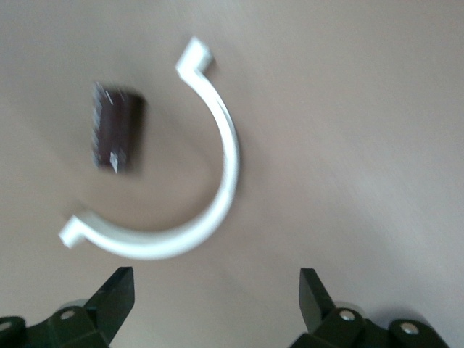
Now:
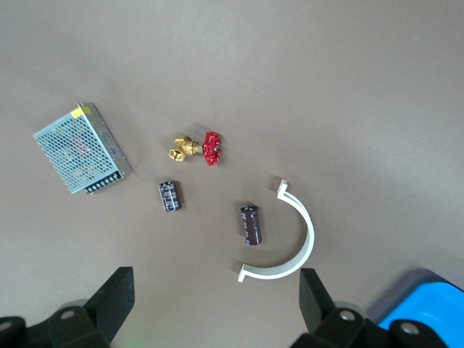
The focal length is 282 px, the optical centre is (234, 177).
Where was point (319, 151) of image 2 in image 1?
[296, 5]
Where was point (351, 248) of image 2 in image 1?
[300, 237]
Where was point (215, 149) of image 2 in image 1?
out of view
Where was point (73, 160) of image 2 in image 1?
out of view
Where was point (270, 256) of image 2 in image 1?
[144, 209]
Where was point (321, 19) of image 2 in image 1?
out of view
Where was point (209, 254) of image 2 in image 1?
[27, 173]
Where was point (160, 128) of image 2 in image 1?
out of view
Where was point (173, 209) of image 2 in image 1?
out of view
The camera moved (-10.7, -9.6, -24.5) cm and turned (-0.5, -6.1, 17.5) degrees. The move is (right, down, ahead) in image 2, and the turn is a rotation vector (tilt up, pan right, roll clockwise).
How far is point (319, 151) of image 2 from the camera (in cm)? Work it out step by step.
Match in image 1: (296, 5)
Lens distortion: small
With the camera's turn undone = (296, 5) rotated by (0.5, 6.1, -17.5) degrees = (271, -17)
Parallax in y = -17 - 151 = -168 px
Pixels from centre = -17 - 177 = -194 px
Depth = (focal length * move down - pixels from centre * move ahead) / parallax = (282 * (-9.6) - (-194) * (-24.5)) / (-168) = (-2707.2 - 4753) / (-168) = -7460.2 / (-168) = 44.4 cm
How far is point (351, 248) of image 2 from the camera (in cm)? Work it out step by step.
Match in image 1: (300, 237)
Lens distortion: small
With the camera's turn undone = (300, 237) rotated by (0.5, 6.1, -17.5) degrees = (347, 208)
Parallax in y = 208 - 248 = -40 px
Pixels from centre = 208 - 177 = 31 px
Depth = (focal length * move down - pixels from centre * move ahead) / parallax = (282 * (-9.6) - 31 * (-24.5)) / (-40) = (-2707.2 - (-759.5)) / (-40) = -1947.7 / (-40) = 48.7 cm
